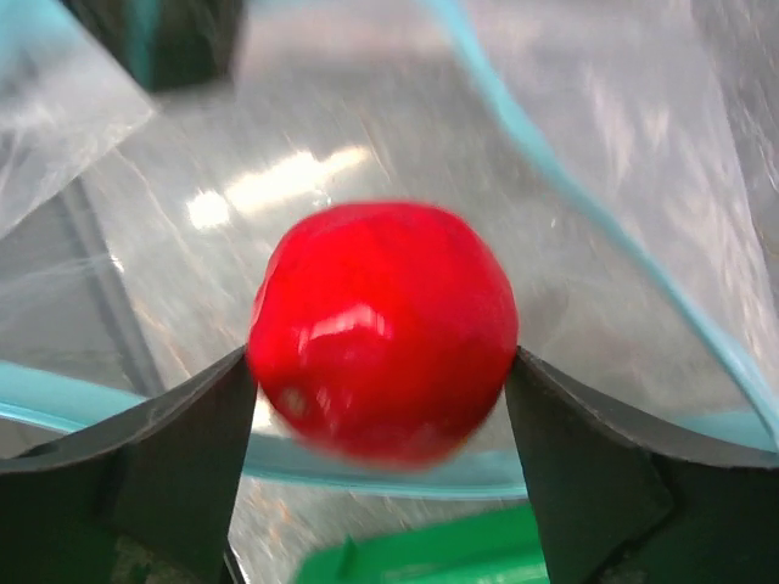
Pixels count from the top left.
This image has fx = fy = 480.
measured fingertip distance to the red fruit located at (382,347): 3.4 cm
